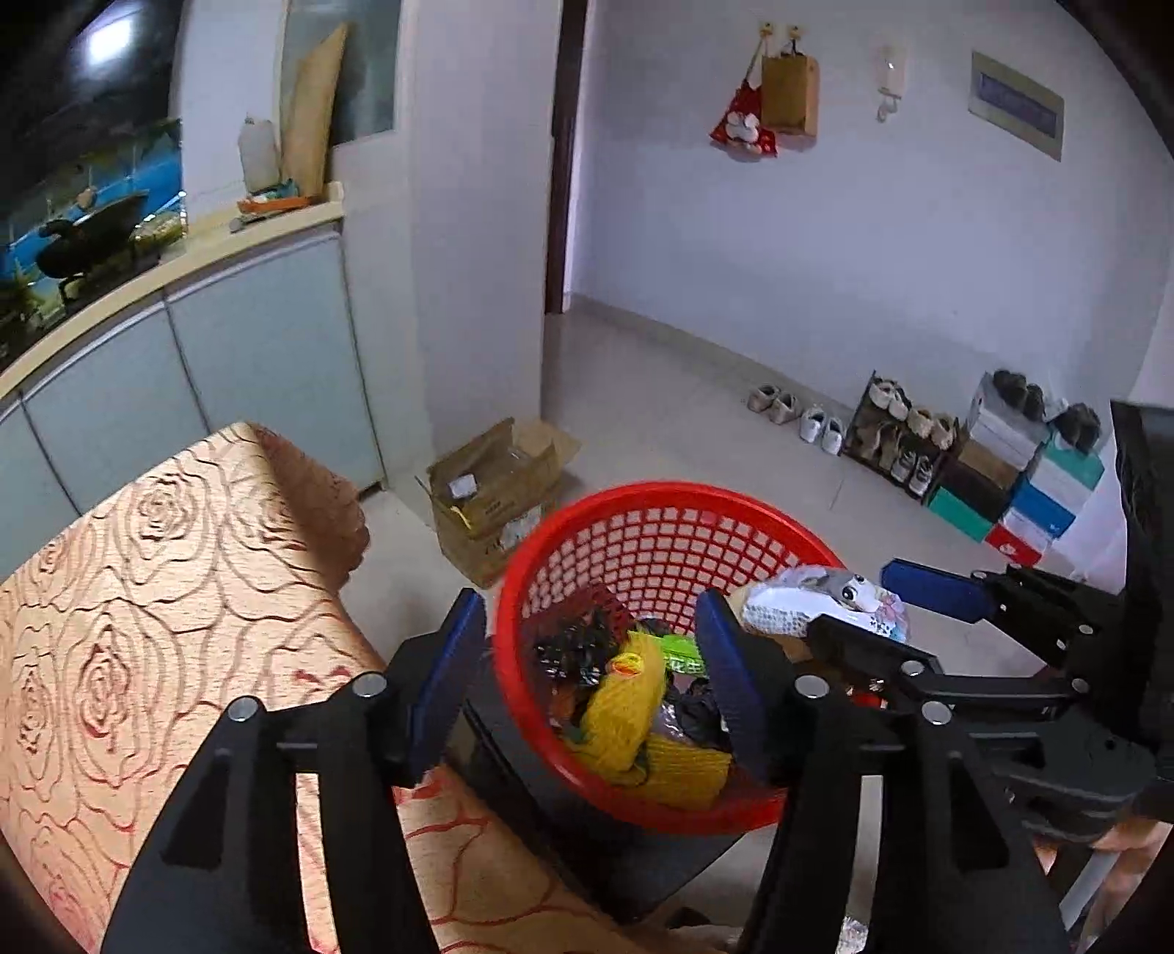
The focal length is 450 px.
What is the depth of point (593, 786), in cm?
14.4
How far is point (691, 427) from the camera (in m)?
1.521
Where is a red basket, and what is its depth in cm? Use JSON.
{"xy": [637, 548], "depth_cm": 29.9}
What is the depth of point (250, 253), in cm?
57.2
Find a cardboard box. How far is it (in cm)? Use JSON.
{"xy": [515, 465], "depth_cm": 96.6}
